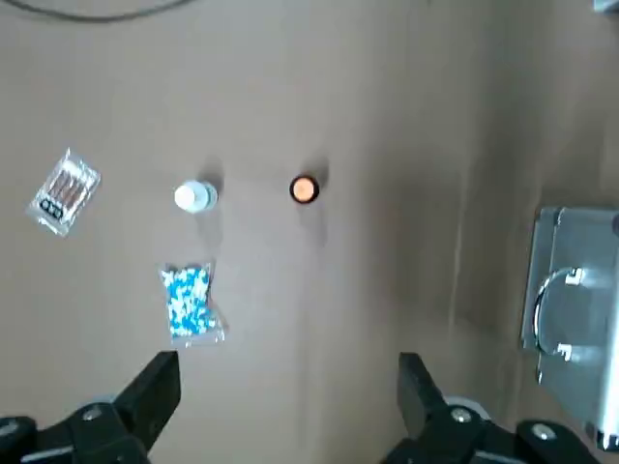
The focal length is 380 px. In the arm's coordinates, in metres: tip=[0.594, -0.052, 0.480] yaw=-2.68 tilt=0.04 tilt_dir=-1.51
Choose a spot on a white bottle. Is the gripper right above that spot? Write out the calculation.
White bottle: pixel (195, 197)
Going straight down, the gripper lands at: (307, 240)
Offset right in the picture ≈ -0.160 m
Offset up in the picture ≈ 0.072 m
Picture right, in the arm's axes = (cos(yaw), sin(yaw)) = (cos(-2.68), sin(-2.68)) = (-0.895, -0.445)
Picture up, in the arm's axes = (-sin(yaw), cos(yaw)) = (0.445, -0.895)
Move = offset right × picture right + offset up × picture up = -0.160 × (-0.895, -0.445) + 0.072 × (0.445, -0.895) = (0.175, 0.007) m
Target = tip + move = (0.594, -0.052) + (0.175, 0.007) = (0.769, -0.045) m
Length of the move = √(0.175² + 0.007²) = 0.175 m
Lined up (within 0.02 m)? 0.175 ≥ 0.02, so no
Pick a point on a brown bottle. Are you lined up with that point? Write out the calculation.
Brown bottle: pixel (303, 188)
Going straight down, the gripper lands at: (307, 240)
Offset right in the picture ≈ -0.004 m
Offset up in the picture ≈ 0.084 m
Picture right, in the arm's axes = (cos(yaw), sin(yaw)) = (cos(-2.68), sin(-2.68)) = (-0.895, -0.445)
Picture up, in the arm's axes = (-sin(yaw), cos(yaw)) = (0.445, -0.895)
Move = offset right × picture right + offset up × picture up = -0.004 × (-0.895, -0.445) + 0.084 × (0.445, -0.895) = (0.041, -0.073) m
Target = tip + move = (0.594, -0.052) + (0.041, -0.073) = (0.635, -0.125) m
Length of the move = √(0.041² + (-0.073)²) = 0.084 m
Lined up (within 0.02 m)? 0.084 ≥ 0.02, so no
